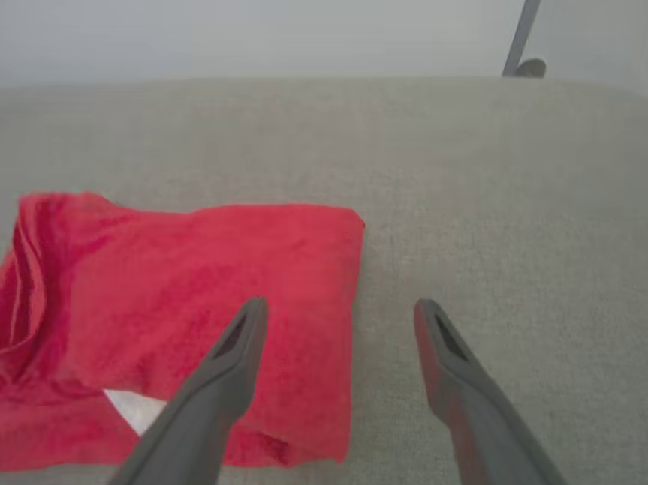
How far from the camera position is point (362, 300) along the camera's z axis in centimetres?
22.7

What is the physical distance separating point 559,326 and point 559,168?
0.140m

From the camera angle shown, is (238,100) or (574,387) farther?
(238,100)

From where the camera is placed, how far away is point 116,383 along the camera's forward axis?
6.48 inches

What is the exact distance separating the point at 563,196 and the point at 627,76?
0.478 m

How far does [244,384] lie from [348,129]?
0.281 m

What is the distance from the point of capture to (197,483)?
2.39 inches

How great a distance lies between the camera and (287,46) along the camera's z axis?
0.541m

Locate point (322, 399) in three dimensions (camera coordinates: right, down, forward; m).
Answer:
(-0.001, 0.069, 0.158)

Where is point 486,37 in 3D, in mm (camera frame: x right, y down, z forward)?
(214, -273, 501)

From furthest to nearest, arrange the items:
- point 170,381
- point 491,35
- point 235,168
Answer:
1. point 491,35
2. point 235,168
3. point 170,381

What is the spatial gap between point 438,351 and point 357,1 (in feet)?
1.700

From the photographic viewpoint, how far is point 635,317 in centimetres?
21.2

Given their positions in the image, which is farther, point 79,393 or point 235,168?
point 235,168

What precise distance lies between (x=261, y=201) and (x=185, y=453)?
0.747 feet

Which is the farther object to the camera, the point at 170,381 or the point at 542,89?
the point at 542,89

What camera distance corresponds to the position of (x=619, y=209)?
262 millimetres

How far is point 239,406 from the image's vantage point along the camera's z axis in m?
0.082

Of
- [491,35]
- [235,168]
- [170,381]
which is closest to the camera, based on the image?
[170,381]

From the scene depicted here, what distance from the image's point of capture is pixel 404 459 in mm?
179

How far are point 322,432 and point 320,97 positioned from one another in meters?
0.308

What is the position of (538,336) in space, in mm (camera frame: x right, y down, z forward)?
(125, 55, 208)

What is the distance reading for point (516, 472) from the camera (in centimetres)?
5.6
